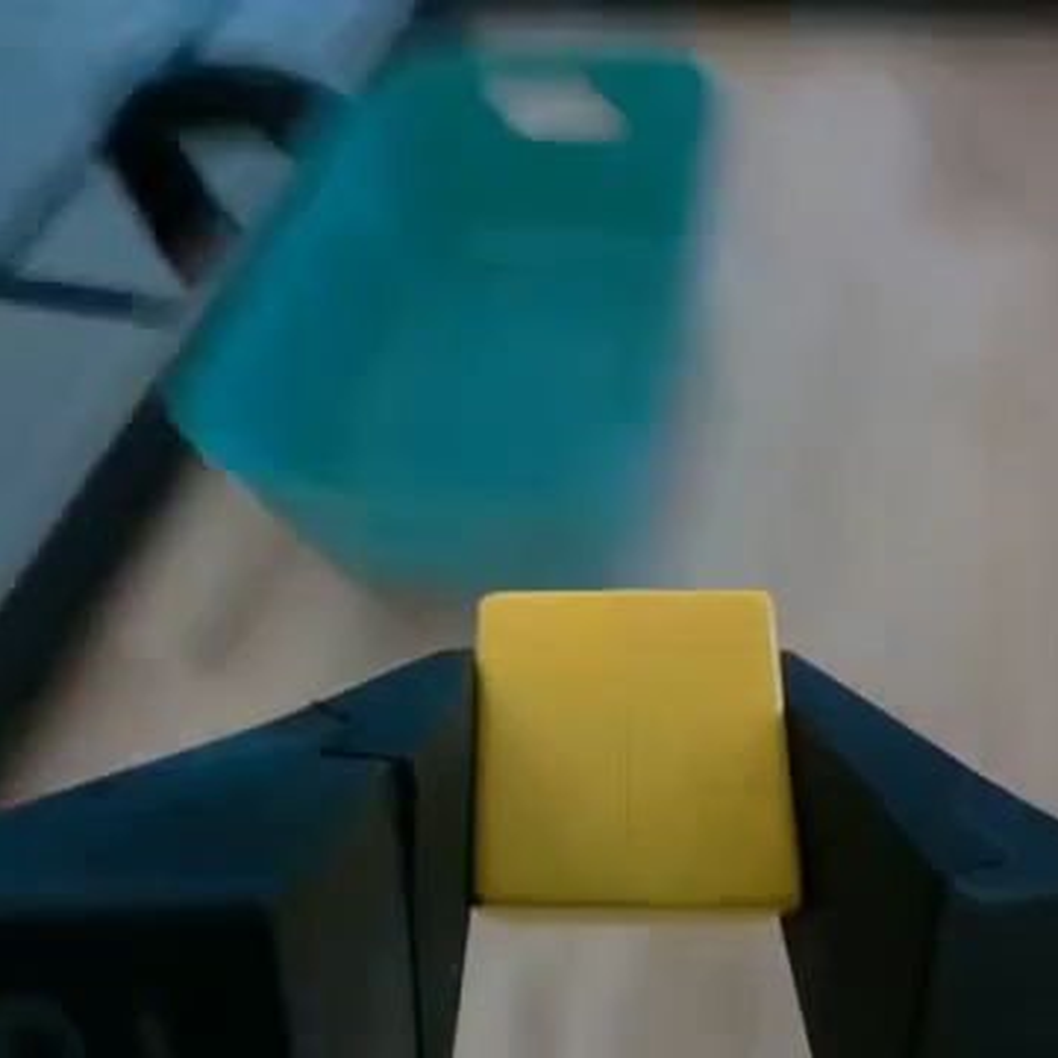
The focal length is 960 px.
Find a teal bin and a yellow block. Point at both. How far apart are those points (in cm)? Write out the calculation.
Teal bin: pixel (483, 295), depth: about 28.7 cm
Yellow block: pixel (633, 747), depth: about 8.8 cm
Difference across the image: about 9.5 cm
Depth difference = 28.7 - 8.8 = 19.9 cm
Distance = sqrt(difference across the image^2 + depth difference^2) = sqrt(9.5^2 + 19.9^2) = 22.1 cm
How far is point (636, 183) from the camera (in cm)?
28.1
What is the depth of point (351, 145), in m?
0.254
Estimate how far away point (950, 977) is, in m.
0.061
